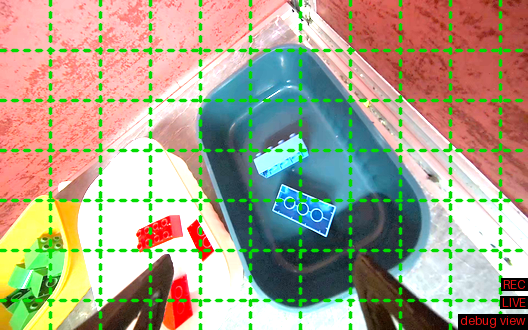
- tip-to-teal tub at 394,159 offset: 114 mm to the right; 18 mm up; 76 mm forward
